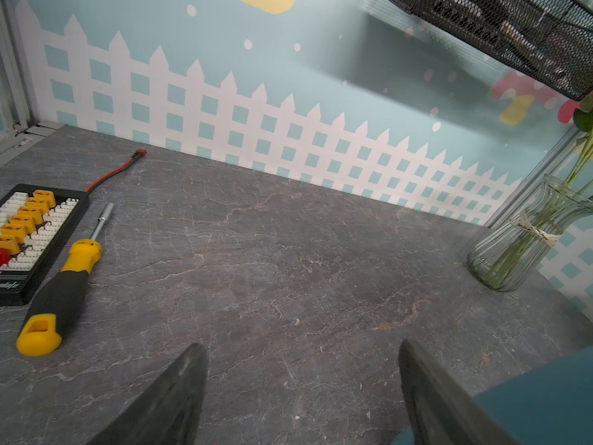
camera-to-vase at pixel column 512, row 251 distance: 47.8cm
less depth (the surface at column 114, row 36 vs the yellow screwdriver at pixel column 65, row 277): The yellow screwdriver at pixel column 65, row 277
the surface at column 556, row 15 range from camera: 32.8cm
the charging plate at pixel column 8, row 247 or the surface at column 435, row 421 farther away: The charging plate at pixel column 8, row 247
depth reading for the surface at column 185, row 330: 25.7cm
sensor-to-surface at column 537, row 58 distance: 36.4cm
the surface at column 131, row 105 camera depth: 47.0cm
distance from camera to the surface at column 25, row 373: 19.7cm
